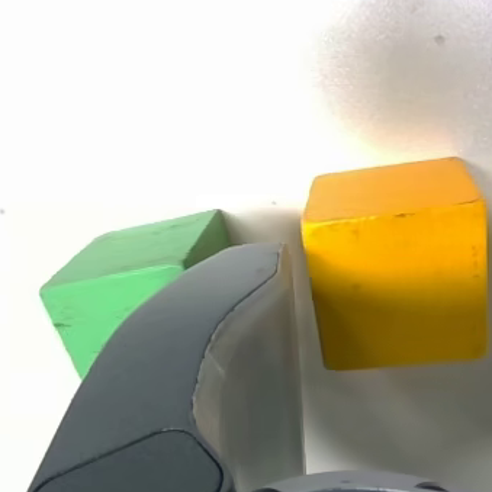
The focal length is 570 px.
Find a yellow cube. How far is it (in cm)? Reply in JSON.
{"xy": [394, 235], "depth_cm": 12.5}
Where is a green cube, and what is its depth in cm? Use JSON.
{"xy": [122, 267], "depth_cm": 14.0}
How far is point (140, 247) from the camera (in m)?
0.152
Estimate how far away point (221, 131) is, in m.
0.158
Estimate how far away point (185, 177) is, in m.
0.165
